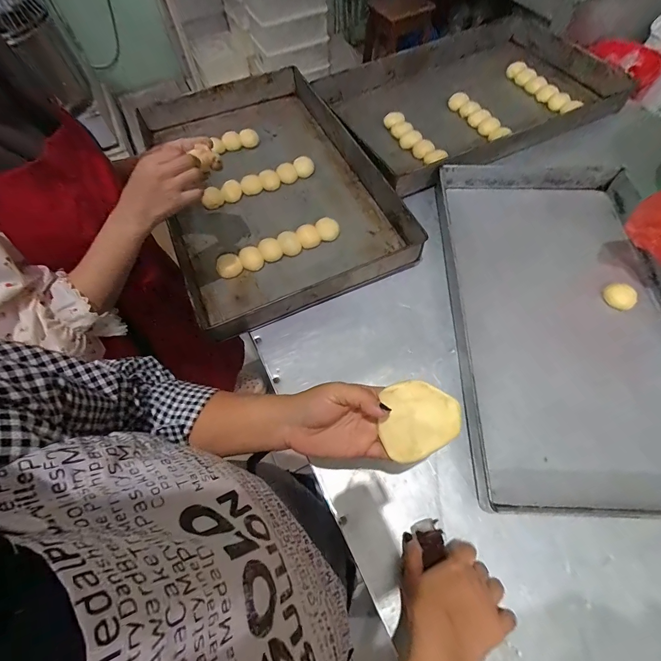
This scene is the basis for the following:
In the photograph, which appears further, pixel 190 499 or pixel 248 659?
pixel 190 499

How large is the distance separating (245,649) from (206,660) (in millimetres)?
26

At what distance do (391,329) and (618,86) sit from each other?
3.027 feet

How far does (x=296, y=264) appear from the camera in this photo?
26.43 inches

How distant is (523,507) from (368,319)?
35.2 centimetres

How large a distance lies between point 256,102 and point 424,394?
3.153 ft

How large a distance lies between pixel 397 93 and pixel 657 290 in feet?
2.523

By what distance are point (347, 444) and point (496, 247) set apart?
655 mm

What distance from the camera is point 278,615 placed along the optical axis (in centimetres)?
19.9

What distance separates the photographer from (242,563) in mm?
193

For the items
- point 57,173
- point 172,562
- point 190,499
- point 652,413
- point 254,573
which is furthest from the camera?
point 652,413

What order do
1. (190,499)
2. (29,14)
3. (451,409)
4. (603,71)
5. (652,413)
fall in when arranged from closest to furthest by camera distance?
(190,499) → (451,409) → (652,413) → (603,71) → (29,14)

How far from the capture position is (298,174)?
78.5cm

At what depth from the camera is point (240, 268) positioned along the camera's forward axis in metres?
0.658

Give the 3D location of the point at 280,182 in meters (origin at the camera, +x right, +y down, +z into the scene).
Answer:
(-0.112, -0.334, 0.783)

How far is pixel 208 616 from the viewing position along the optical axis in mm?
154

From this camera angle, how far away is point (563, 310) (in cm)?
61.5

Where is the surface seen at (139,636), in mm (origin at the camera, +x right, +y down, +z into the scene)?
(-68, 108, 123)

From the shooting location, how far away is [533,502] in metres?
0.471

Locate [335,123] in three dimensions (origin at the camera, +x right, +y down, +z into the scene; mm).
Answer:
(11, -515, 863)

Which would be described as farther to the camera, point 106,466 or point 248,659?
point 106,466

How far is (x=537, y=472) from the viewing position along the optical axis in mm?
489

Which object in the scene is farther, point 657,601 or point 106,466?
point 657,601
